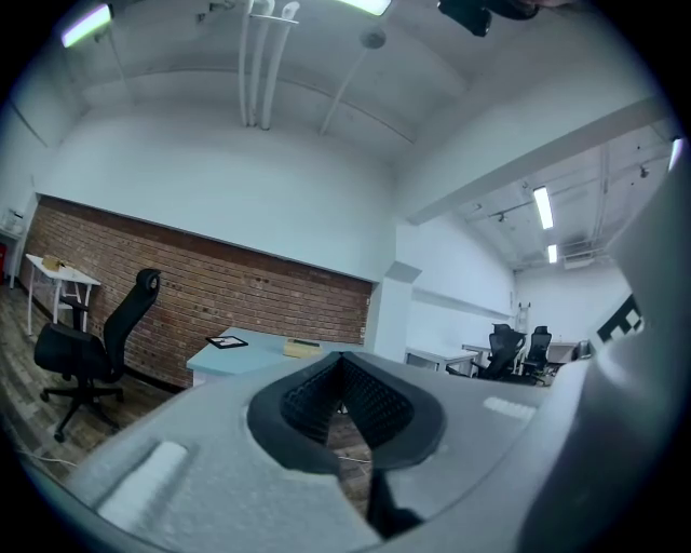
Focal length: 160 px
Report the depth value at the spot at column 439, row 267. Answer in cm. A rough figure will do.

218 centimetres.

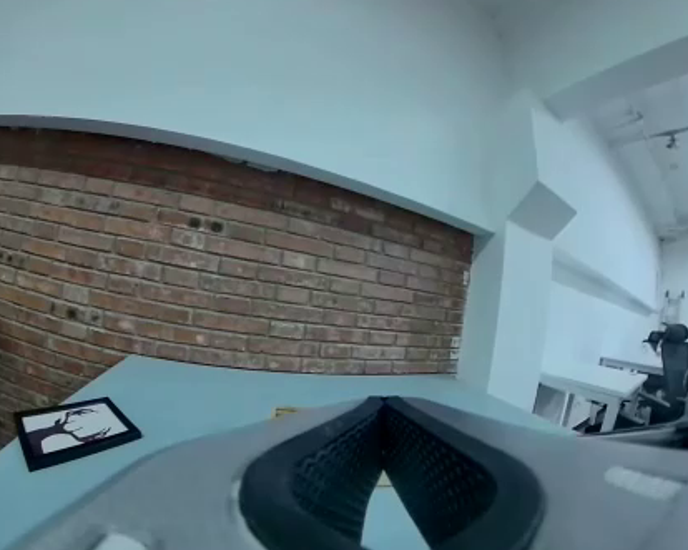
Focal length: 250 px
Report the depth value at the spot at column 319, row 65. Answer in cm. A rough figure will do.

74 centimetres.

